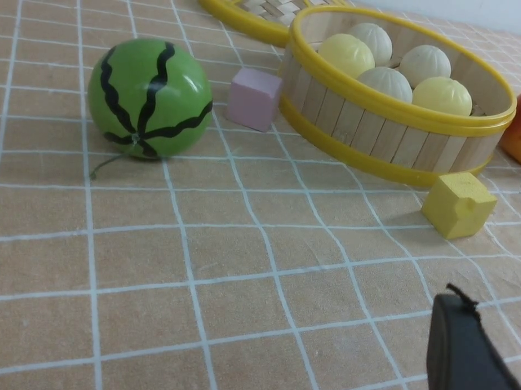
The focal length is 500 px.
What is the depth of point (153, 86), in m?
0.286
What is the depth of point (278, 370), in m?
0.242
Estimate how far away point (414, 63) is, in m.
0.491
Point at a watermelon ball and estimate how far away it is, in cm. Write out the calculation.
Position in the image: (150, 96)
Edge pixels: (149, 38), (149, 158)
Size in pixels = 158 − 38 = 120 px
Physical size ≈ 7.1 cm
Distance = focal length × physical size / size in pixels = 500 × 7.1 / 120 = 29.6 cm
